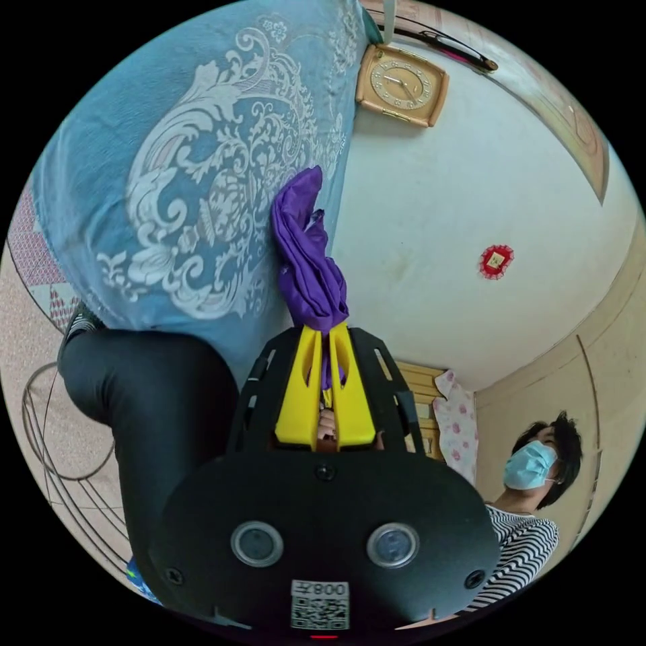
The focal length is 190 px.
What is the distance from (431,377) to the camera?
8.672 feet

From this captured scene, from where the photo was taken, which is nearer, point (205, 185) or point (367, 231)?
point (205, 185)

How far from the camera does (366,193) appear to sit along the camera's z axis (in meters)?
1.090

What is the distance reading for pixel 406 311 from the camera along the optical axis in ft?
6.388

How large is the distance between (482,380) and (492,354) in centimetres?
110.2

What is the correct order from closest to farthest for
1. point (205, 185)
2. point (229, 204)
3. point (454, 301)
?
point (205, 185), point (229, 204), point (454, 301)

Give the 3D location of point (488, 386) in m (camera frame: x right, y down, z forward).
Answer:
(3.454, 1.218, 3.012)

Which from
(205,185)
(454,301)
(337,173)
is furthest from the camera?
(454,301)

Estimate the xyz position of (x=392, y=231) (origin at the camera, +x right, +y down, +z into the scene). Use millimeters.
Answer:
(510, -749, 1281)

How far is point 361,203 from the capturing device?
1.159 metres

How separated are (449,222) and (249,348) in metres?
1.541

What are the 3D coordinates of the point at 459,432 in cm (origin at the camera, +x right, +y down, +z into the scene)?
(195.6, 150.9, 210.6)

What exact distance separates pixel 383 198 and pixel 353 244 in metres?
0.451

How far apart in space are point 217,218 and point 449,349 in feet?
9.430

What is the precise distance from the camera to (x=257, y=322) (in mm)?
408

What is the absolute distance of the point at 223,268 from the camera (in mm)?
234

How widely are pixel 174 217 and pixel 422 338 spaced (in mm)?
2562

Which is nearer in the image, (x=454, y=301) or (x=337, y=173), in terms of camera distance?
(x=337, y=173)

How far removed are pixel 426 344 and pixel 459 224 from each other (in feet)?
5.441

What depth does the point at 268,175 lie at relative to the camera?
26.6cm

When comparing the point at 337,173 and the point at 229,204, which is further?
the point at 337,173

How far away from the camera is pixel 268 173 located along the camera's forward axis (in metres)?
0.262

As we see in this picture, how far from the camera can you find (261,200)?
0.912 ft
